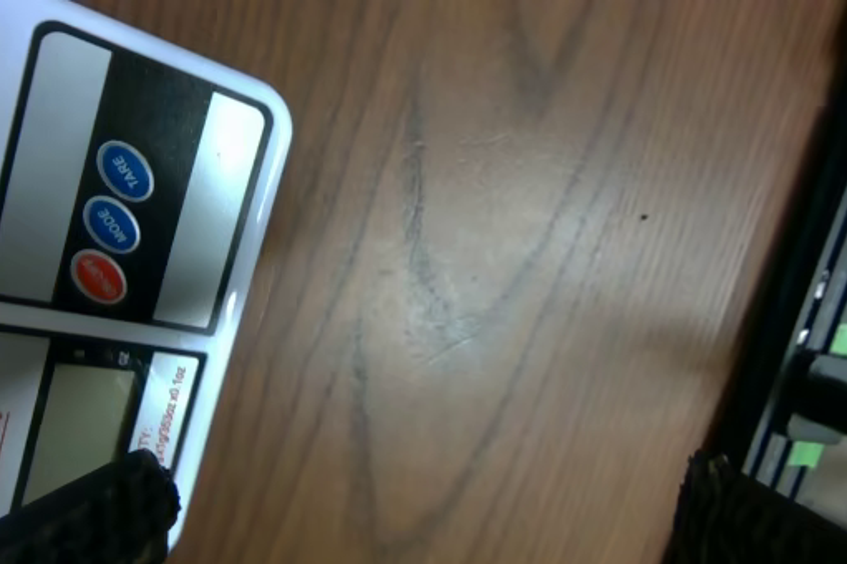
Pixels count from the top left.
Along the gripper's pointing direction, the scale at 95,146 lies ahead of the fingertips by 6 cm.
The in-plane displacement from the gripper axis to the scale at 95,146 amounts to 8 cm to the left and 5 cm up.
